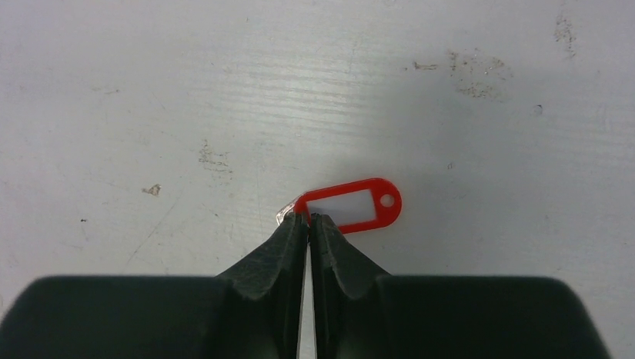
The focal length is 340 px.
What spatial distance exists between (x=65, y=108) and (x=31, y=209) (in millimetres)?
64

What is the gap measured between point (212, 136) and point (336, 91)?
62 millimetres

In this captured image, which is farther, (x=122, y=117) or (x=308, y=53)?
(x=122, y=117)

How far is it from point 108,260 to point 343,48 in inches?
6.55

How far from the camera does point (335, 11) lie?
136mm

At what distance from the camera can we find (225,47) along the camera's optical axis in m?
0.148

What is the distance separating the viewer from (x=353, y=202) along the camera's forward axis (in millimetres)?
150

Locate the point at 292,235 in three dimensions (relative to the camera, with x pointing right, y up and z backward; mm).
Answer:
(-8, -19, -112)

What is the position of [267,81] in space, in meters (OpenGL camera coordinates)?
(-0.022, 0.043, -0.147)

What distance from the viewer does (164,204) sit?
16.9 cm

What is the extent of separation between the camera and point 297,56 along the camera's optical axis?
0.468ft

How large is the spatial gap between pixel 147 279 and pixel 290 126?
12.0cm

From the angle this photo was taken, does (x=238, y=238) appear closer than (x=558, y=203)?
No

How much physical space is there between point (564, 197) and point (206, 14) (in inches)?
6.67

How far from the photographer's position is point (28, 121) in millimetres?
175

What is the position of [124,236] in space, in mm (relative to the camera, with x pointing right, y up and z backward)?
(-104, -31, -177)

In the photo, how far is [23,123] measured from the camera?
0.176 meters

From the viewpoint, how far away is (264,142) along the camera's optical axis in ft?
0.501

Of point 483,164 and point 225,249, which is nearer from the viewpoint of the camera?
point 483,164

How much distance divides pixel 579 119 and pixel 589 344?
129mm

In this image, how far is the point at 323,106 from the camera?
144 millimetres
